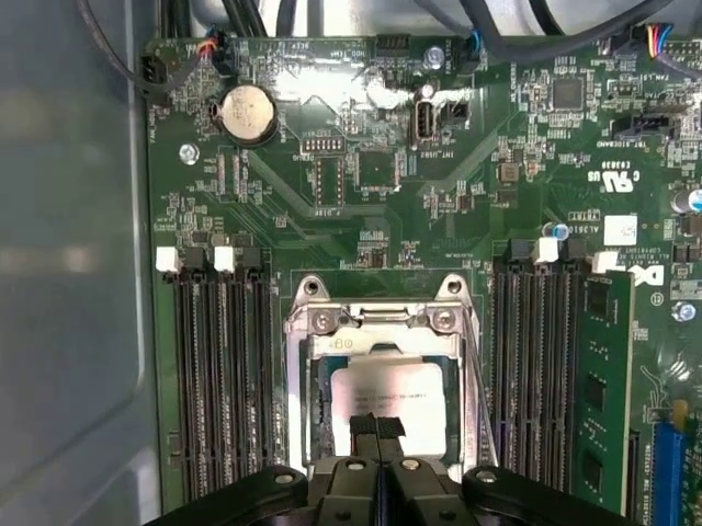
Query: How much distance separates the camera from the metal-framed socket at pixel (380,317) in mm?
Result: Approximately 168 millimetres.
Query: What depth does the camera see the cpu at pixel (391,395) at in mm?
Result: Approximately 167 millimetres.
Query: Depth comparison between the spot at (59,282) and the green memory stick at pixel (598,384): which is farther?
Result: The green memory stick at pixel (598,384).
Query: Camera-to-spot at (136,326) range in mm?
Result: Approximately 164 millimetres.
Query: What depth would a depth sensor at the camera report for the spot at (250,191) in mm?
Result: Approximately 170 millimetres.
Query: How far does the spot at (431,214) lie from the point of view of this shot in mm?
Result: Approximately 171 millimetres.
Query: Estimate the real-world distance between the cpu at pixel (391,395) and the green memory stick at pixel (598,384). Give it in mm.
Result: Approximately 76 millimetres.
Query: what is distance of the spot at (456,336) to the camera
Give it in mm.
Result: Approximately 169 millimetres.
